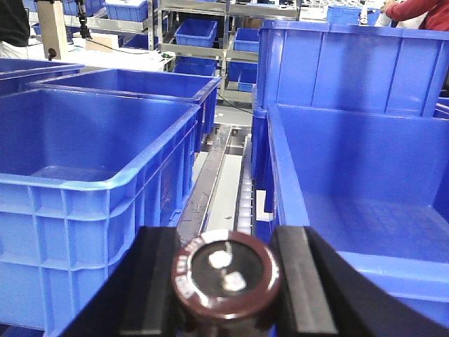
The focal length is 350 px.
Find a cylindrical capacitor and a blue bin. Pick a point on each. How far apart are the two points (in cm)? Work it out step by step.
Cylindrical capacitor: at (226, 281), depth ≈ 8.6 cm
Blue bin: at (95, 168), depth ≈ 68.7 cm
Offset in the image plane ≈ 25.4 cm
Depth offset = 68.7 - 8.6 = 60.1 cm
Straight-line distance = √(offset in the image plane² + depth offset²) = √(25.4² + 60.1²) = 65.2 cm
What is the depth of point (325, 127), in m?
0.617
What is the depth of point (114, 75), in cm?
103.1
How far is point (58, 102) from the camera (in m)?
0.648
